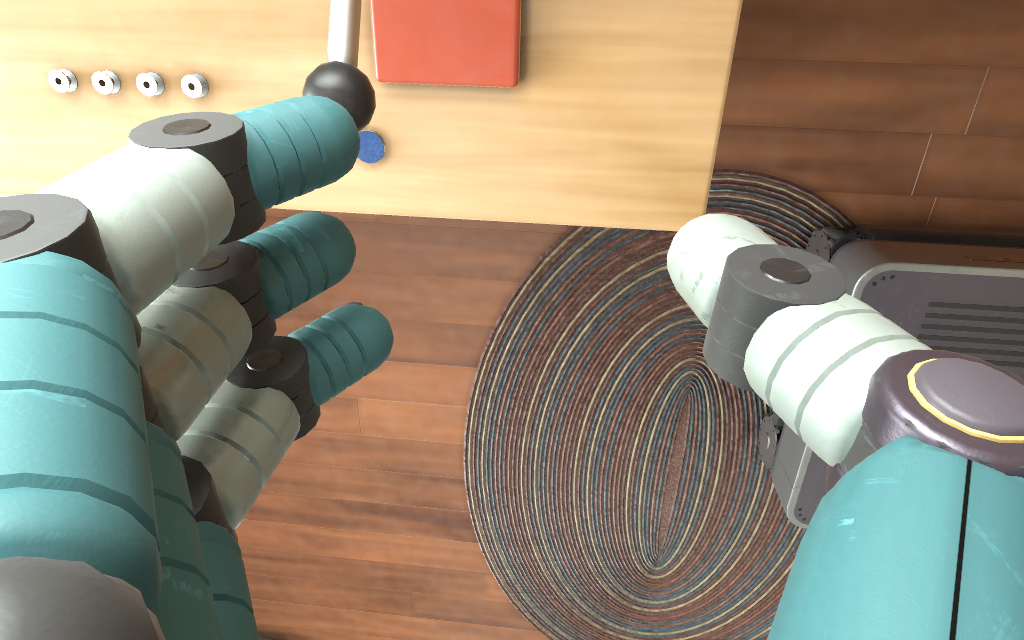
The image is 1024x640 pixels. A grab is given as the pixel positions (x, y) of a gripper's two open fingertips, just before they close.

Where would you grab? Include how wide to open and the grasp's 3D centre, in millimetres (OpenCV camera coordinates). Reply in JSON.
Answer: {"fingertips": [[56, 57], [75, 102]], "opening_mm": 42, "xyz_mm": [-435, -234, 592]}

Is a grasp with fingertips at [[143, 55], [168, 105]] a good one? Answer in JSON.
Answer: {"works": true}

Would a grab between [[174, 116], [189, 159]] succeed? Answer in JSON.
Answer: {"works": false, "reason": "misses"}

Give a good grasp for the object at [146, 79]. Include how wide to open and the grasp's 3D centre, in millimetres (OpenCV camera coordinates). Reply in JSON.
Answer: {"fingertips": [[144, 58], [162, 105]], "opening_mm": 42, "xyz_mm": [-345, -229, 583]}

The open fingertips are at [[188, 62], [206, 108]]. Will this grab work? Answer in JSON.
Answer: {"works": true}

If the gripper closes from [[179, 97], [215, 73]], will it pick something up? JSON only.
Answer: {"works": true}

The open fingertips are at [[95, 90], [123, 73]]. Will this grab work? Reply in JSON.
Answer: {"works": true}

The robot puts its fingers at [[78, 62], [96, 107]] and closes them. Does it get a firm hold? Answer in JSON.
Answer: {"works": false, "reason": "misses"}

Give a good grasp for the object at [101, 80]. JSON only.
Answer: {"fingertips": [[100, 58], [118, 104]]}

